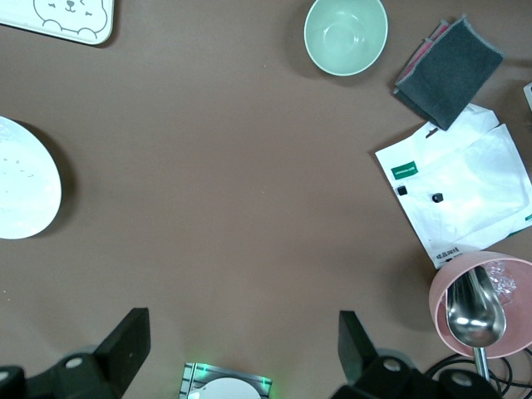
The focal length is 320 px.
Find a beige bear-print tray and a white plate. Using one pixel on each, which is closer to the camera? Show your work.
Beige bear-print tray: pixel (84, 21), depth ≈ 51.2 cm
White plate: pixel (30, 183), depth ≈ 58.4 cm
Comparison: 51.2 < 58.4
Closer: beige bear-print tray
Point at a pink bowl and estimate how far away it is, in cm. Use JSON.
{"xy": [516, 338], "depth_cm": 57.8}
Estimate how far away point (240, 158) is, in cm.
57.0
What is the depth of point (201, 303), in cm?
65.5
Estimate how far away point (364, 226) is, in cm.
59.9
